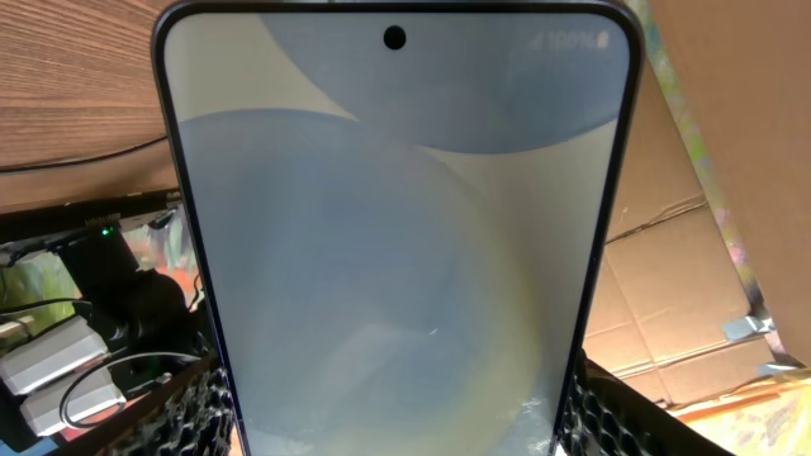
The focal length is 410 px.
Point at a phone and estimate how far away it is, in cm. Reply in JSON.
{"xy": [398, 132], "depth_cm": 6.6}
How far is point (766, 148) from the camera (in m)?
0.62
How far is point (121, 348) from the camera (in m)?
0.42
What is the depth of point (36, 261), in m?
0.41
